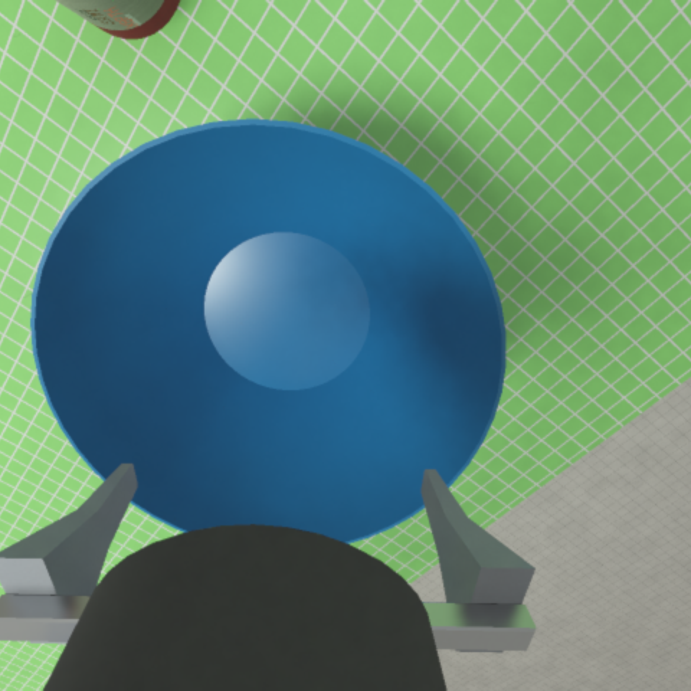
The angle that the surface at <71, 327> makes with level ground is 70 deg.
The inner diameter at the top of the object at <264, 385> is 207 millimetres.
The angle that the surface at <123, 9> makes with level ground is 90 deg.
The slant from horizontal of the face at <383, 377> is 57 deg.
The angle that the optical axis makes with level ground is 67 deg.
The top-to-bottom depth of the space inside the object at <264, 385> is 94 millimetres.
